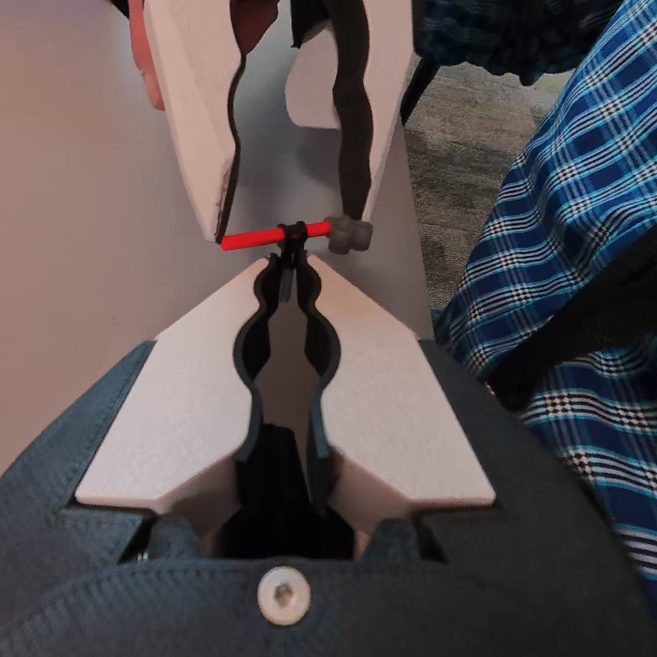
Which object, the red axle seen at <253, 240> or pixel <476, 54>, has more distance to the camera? Pixel <476, 54>.
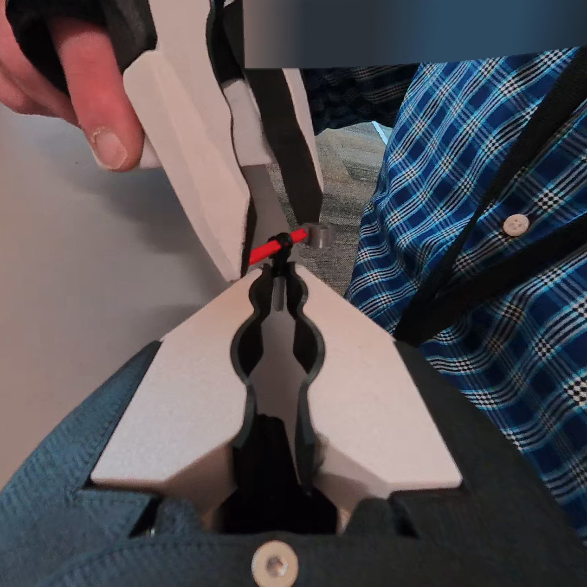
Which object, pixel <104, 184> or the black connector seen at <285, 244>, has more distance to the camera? Pixel <104, 184>.
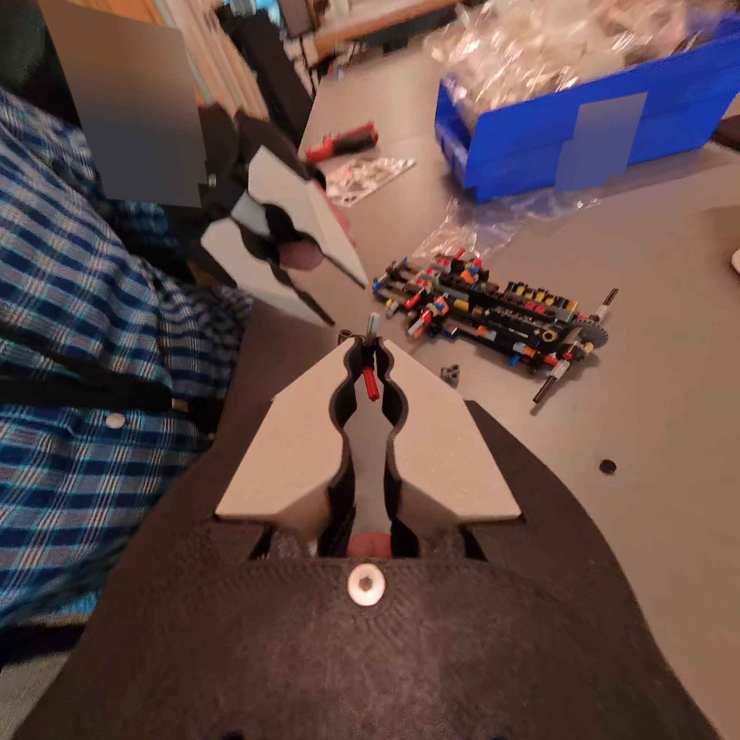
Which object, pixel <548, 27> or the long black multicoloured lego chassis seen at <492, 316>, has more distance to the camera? Pixel <548, 27>.
